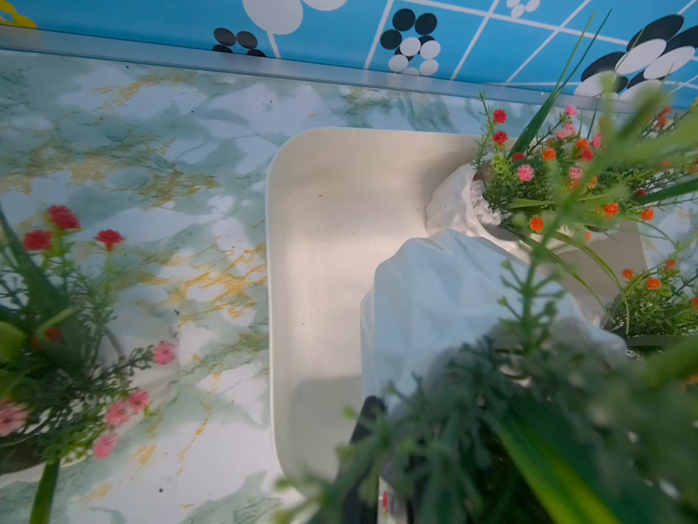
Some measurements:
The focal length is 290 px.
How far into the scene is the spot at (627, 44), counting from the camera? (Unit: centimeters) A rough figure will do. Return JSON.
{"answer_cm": 32}
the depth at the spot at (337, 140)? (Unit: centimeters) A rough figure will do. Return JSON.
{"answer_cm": 25}
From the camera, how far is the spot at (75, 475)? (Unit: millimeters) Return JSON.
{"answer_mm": 249}
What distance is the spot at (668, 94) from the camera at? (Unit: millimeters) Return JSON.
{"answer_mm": 404}
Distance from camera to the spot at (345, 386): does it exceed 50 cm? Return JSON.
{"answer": false}
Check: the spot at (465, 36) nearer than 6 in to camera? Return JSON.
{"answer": false}
